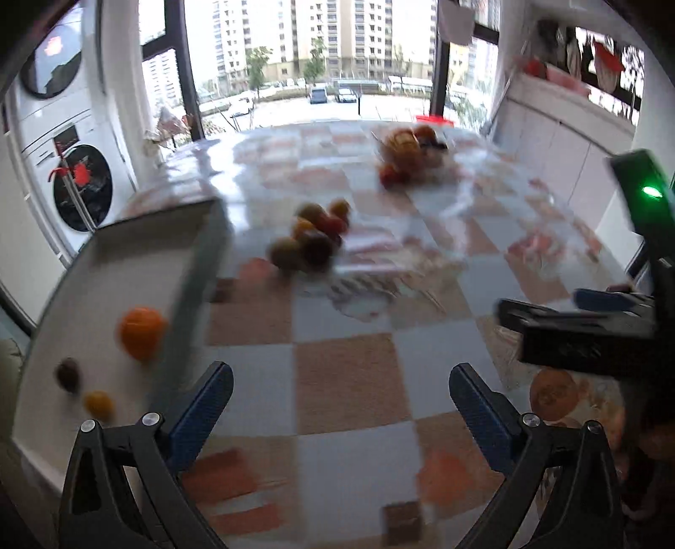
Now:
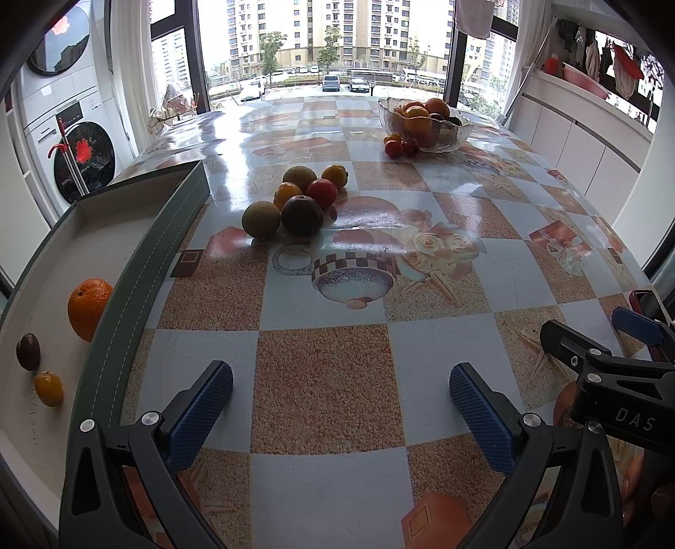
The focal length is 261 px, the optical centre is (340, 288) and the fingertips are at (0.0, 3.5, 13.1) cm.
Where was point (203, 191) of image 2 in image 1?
[224, 225]
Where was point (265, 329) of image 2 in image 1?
[297, 341]
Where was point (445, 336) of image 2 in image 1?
[437, 338]
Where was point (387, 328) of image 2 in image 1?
[391, 335]
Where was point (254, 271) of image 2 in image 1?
[280, 295]
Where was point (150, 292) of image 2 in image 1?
[193, 316]
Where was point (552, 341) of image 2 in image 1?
[527, 338]
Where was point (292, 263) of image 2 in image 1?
[312, 287]
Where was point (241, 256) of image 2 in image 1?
[268, 283]
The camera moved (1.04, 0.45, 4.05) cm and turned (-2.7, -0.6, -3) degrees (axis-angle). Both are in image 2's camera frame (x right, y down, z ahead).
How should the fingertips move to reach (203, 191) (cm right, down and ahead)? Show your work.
Same point in image 1: (224, 225)
Lens distortion: too large to triangulate
Estimated depth ≈ 19.9 cm
Right of the camera ≈ -12.2 cm
Down from the camera ≈ -8.7 cm
Offset = (right, down, depth) - fingertips = (-12.2, -8.7, 19.9) - (0.0, 3.5, 13.1) = (-12.2, -12.2, 6.8) cm
Between the fingers? no
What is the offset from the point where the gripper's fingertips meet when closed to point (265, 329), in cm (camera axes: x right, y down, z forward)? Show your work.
Same point in image 1: (297, 341)
Lens distortion: small
With the camera's turn undone = (297, 341) rotated by (2.7, 0.6, 3) degrees = (298, 326)
Disparity in x = 298 - 265 = 33 px
Pixels from centre = 298 - 340 = -42 px
Depth = (focal length * move right - pixels from centre * move ahead) / disparity = (261 * 1.04 - (-42) * 4.05) / 33 = (271.44 - (-170.1)) / 33 = 441.54 / 33 = 13.4 cm
Right of the camera = (x - centre x) * depth / focal length = (265 - 340) * 13.4 / 261 = -3.9 cm
Down from the camera = (y - centre y) * depth / focal length = (329 - 288) * 13.4 / 261 = 2.1 cm
Offset = (right, down, depth) - fingertips = (-3.9, 2.1, 13.4) - (0.0, 3.5, 13.1) = (-3.9, -1.4, 0.3) cm
Between the fingers? maybe
